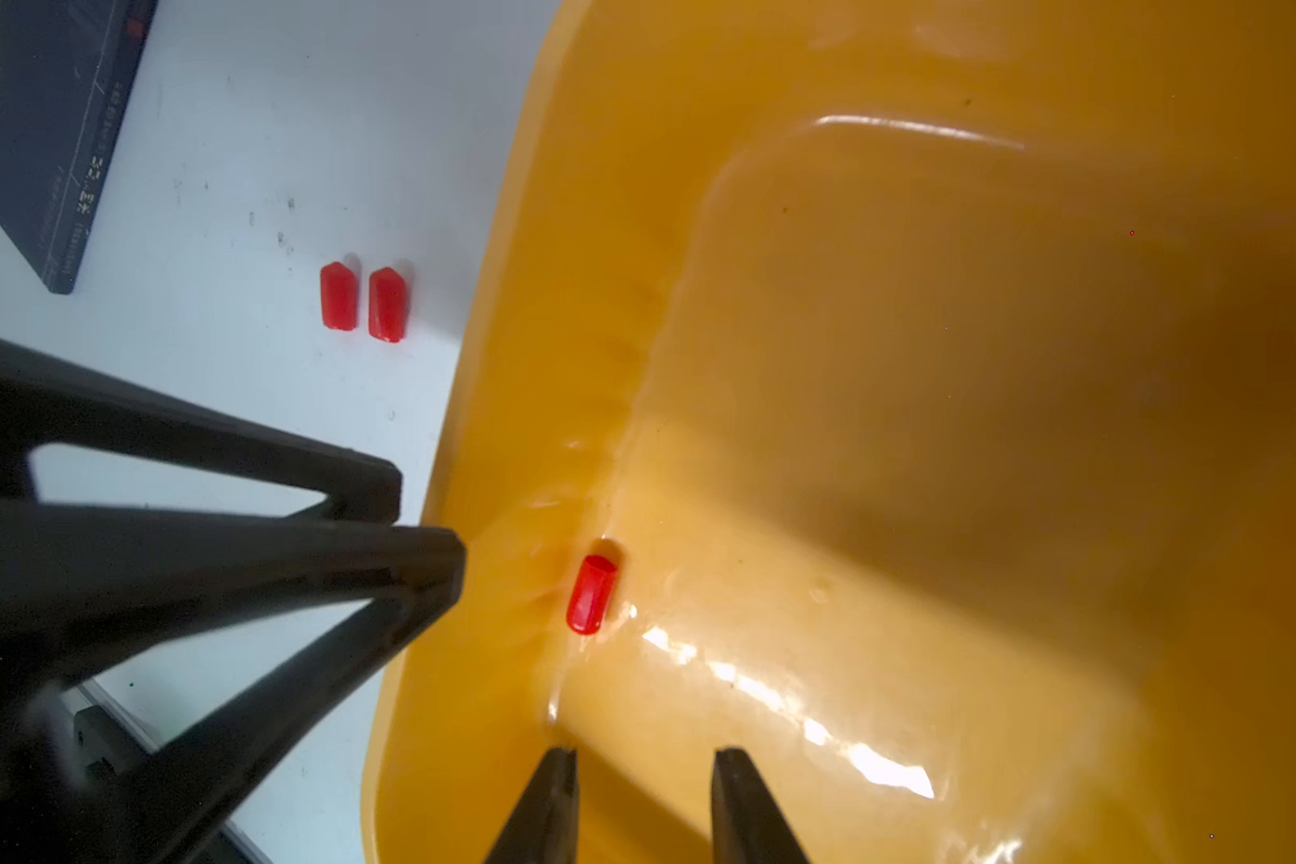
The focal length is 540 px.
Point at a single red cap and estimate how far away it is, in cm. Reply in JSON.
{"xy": [593, 594], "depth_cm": 16.6}
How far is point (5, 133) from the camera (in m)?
0.278
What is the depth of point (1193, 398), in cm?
10.8
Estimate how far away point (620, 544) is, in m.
0.165
